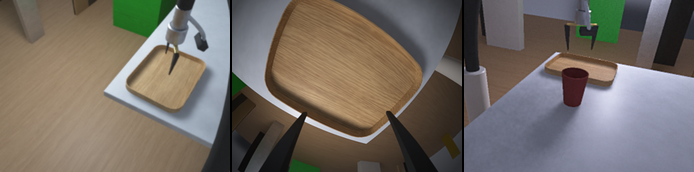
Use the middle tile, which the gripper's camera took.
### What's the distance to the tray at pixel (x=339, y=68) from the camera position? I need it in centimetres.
approx. 18.6 cm

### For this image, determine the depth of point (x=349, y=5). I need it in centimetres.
approx. 13.6 cm

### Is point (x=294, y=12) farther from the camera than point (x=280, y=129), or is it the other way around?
point (x=280, y=129)

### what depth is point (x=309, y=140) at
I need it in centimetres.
approx. 136.4 cm

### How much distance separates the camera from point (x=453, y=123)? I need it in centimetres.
approx. 127.3 cm

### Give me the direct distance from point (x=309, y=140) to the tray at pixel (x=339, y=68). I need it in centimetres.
approx. 160.7 cm

